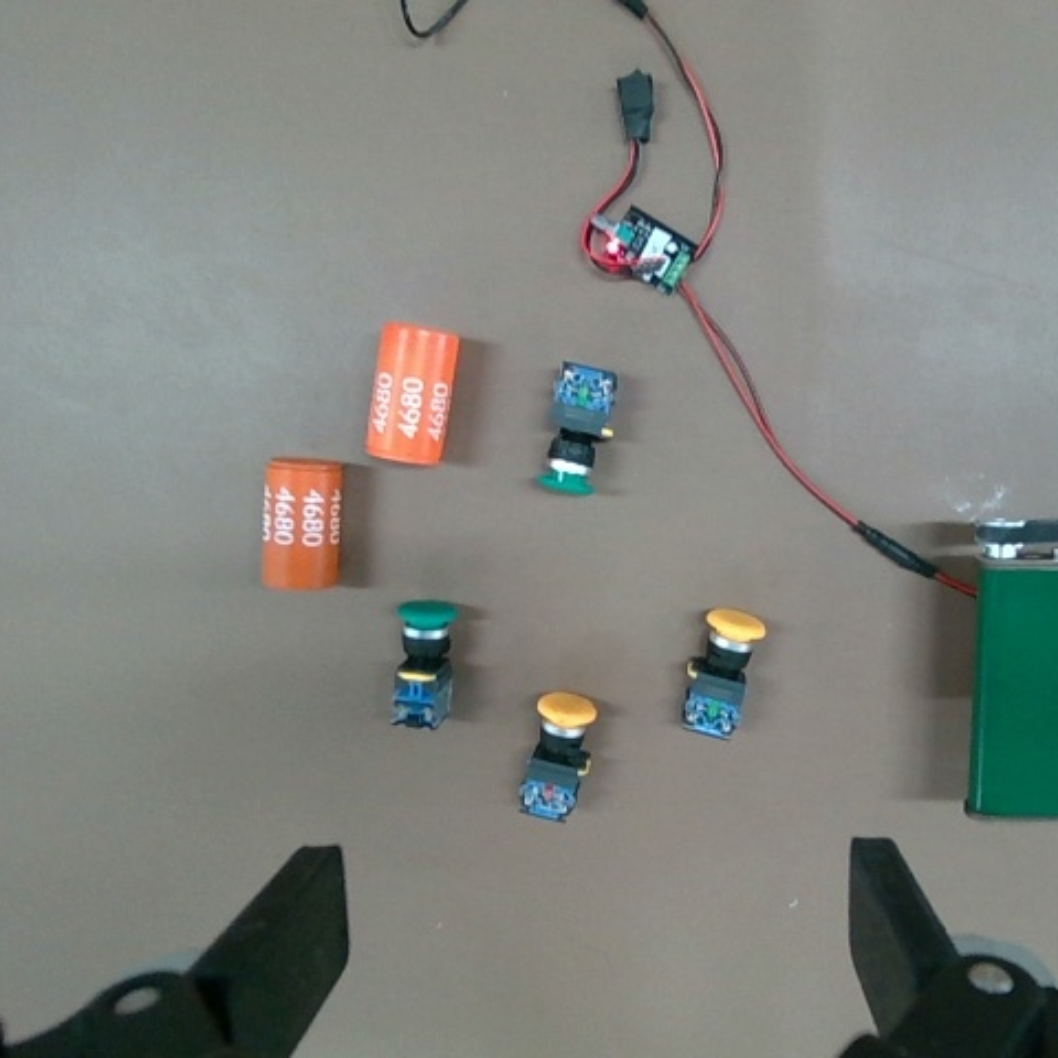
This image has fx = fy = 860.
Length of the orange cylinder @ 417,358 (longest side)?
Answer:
0.081 meters
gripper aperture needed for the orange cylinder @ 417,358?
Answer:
0.046 meters
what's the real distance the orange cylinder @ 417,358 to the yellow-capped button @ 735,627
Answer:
0.253 meters
